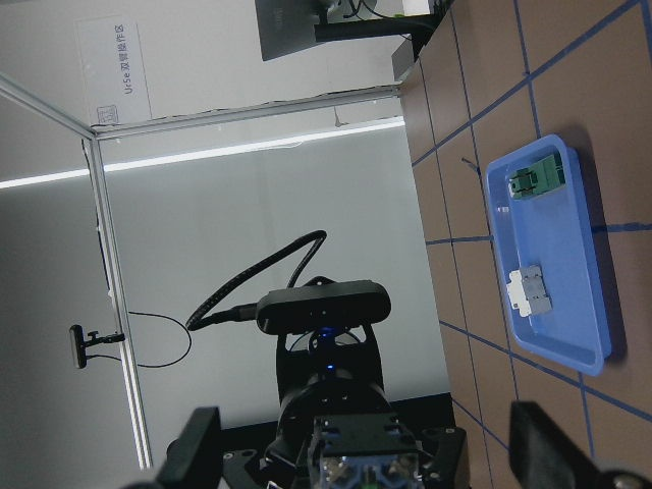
So how far away from us is the surface at 498,337 in this picture in centimetres? Return JSON.
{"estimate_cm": 102.0}
Depth-wise, which is further back, the surface at 445,155 or the surface at 366,154? Return JSON.
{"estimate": "surface at 366,154"}
depth check: the surface at 592,116 beyond the surface at 182,176? Return JSON.
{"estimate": false}
Okay, the surface at 428,34 versus the surface at 65,63: which one's closer to the camera? Return JSON.
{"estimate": "surface at 428,34"}
Distance from the surface at 428,34 to the surface at 182,176 in centimetres? Return JSON.
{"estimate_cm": 153.4}
